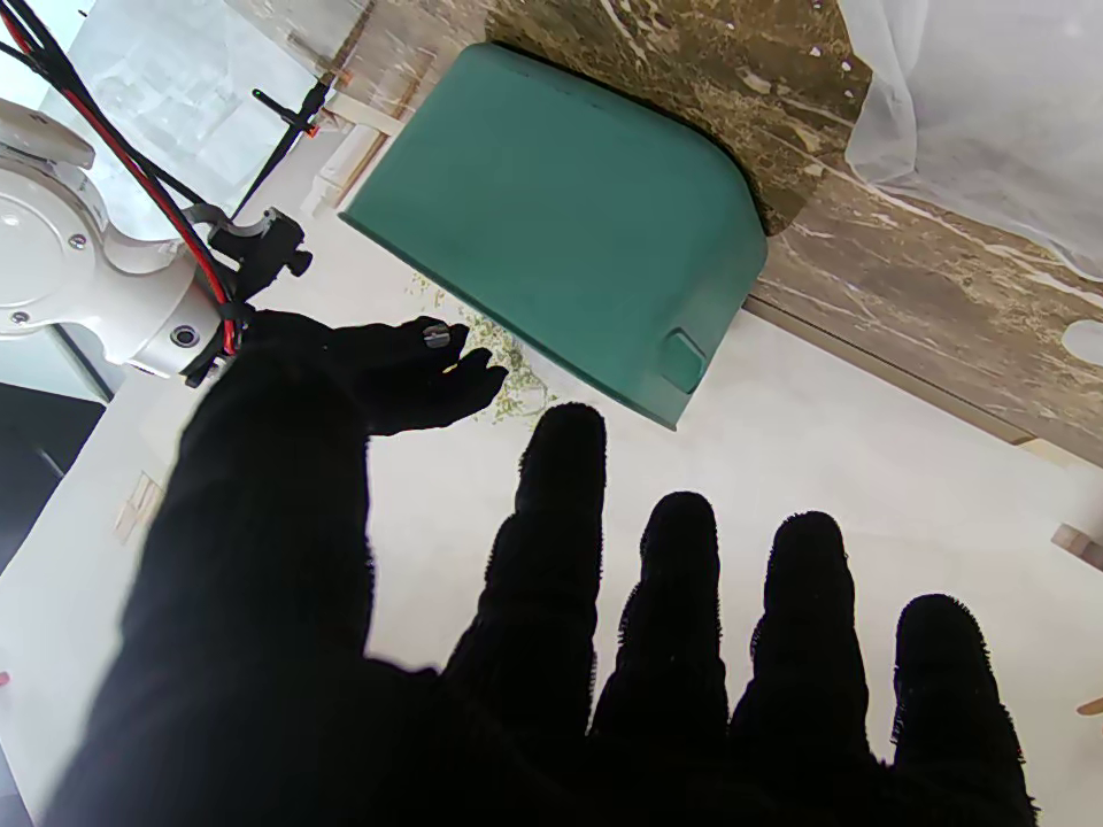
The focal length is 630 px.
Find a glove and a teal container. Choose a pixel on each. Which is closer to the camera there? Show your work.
Glove: at (415, 386), depth ~ 43.4 cm
Teal container: at (553, 199), depth ~ 34.7 cm
Comparison: 34.7 < 43.4
Closer: teal container
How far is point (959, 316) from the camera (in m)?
0.37
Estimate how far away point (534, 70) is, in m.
0.37
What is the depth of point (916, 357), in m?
0.49
